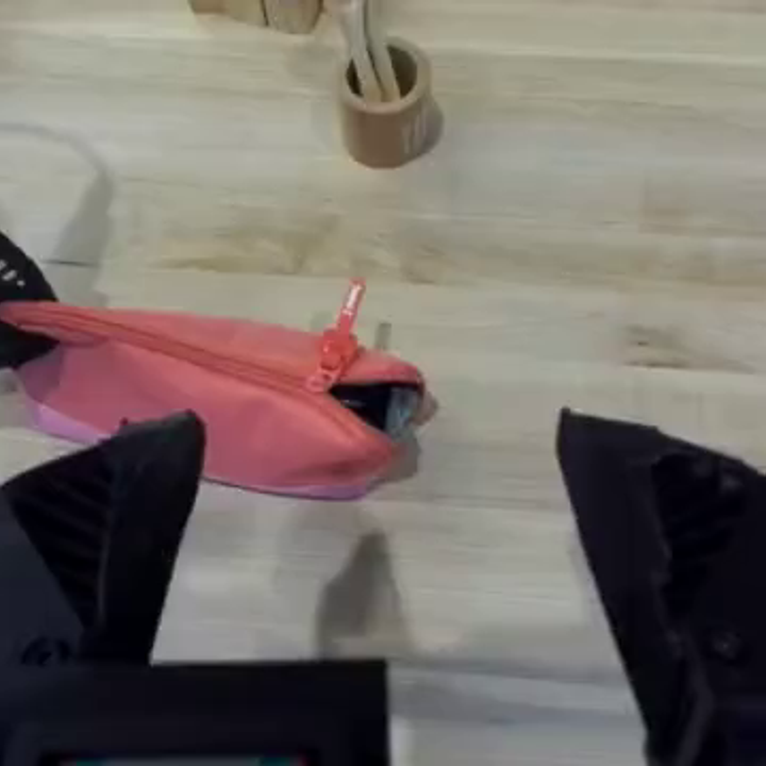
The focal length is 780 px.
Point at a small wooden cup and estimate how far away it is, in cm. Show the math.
Location: (392, 128)
Opposite edges: (342, 114), (431, 95)
Span in the image = √((431 - 342)² + (114 - 95)²) = 91 px
Actual span ≈ 5.5 cm
Distance from the camera = focal length × actual span / span in the image = 780 × 5.5 / 91 = 47.1 cm
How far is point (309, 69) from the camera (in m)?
0.55
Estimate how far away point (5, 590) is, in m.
0.12
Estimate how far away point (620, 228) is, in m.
0.49
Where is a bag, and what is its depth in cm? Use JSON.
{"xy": [307, 403], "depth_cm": 37.5}
